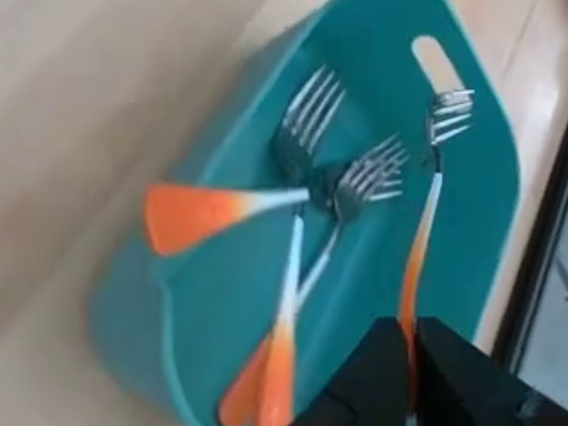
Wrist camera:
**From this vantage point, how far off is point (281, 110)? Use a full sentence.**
The photo places point (281, 110) at a depth of 11.4 inches.

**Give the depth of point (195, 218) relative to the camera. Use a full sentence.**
Measured from the camera, point (195, 218) is 7.4 inches away.

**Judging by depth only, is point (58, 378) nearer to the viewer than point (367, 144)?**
Yes

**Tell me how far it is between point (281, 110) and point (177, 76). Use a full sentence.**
Point (281, 110) and point (177, 76) are 2.2 inches apart.

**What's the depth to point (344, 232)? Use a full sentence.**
The photo places point (344, 232) at a depth of 12.4 inches.

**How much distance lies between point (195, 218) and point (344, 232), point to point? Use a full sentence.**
In the real scene, point (195, 218) and point (344, 232) are separated by 5.5 inches, point to point.

